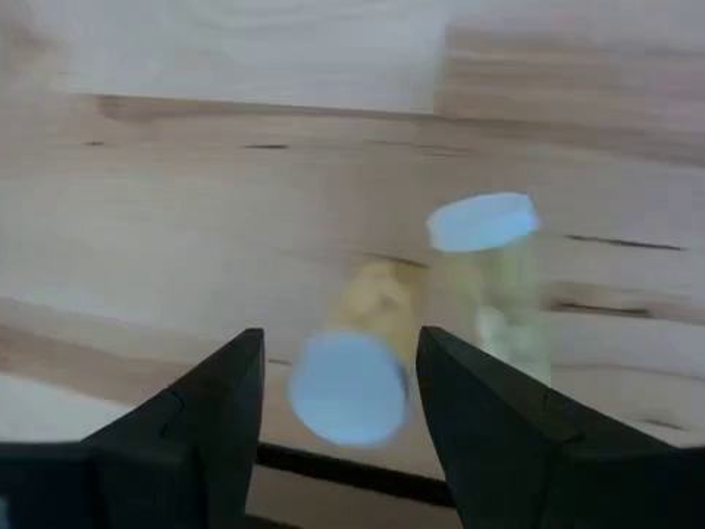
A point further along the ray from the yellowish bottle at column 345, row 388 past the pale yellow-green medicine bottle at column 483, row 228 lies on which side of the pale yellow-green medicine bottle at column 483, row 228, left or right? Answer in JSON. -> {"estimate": "right"}
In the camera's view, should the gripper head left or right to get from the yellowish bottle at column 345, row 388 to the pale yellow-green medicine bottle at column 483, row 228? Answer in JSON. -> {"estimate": "right"}
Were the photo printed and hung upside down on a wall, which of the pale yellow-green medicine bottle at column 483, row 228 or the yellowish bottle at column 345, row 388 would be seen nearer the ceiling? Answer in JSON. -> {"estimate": "the yellowish bottle"}
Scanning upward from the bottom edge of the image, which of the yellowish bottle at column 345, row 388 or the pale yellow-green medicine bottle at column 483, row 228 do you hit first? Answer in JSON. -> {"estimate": "the yellowish bottle"}
